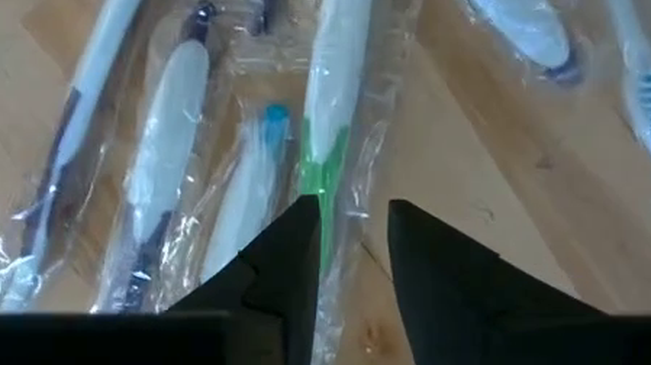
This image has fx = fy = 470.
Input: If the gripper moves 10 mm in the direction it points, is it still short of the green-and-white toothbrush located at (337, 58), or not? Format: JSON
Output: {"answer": true}
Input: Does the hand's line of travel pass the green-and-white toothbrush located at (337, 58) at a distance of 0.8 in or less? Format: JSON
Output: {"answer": false}
